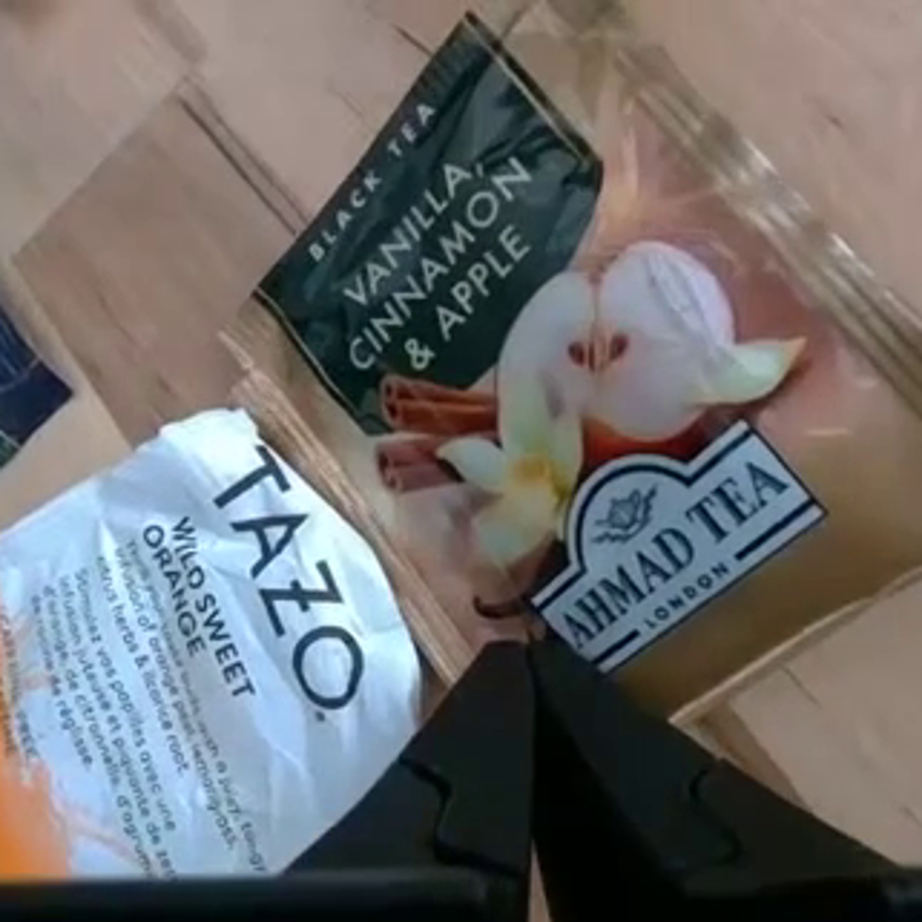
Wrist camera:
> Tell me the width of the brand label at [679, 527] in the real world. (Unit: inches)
about 0.7 in
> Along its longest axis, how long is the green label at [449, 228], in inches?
about 1.7 in
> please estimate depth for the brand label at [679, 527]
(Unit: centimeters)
about 10.7 cm
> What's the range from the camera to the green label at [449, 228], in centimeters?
about 11.8 cm
